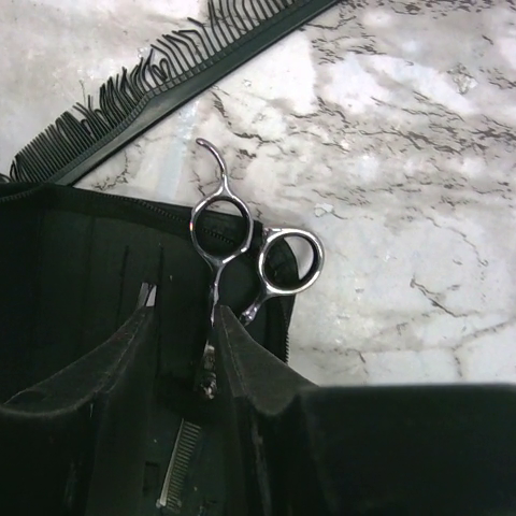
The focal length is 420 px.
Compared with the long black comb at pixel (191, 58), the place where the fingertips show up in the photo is lower.
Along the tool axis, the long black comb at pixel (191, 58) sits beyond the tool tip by 8 cm.
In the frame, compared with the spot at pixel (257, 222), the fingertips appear lower.
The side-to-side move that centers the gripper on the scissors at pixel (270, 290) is 3 cm right.
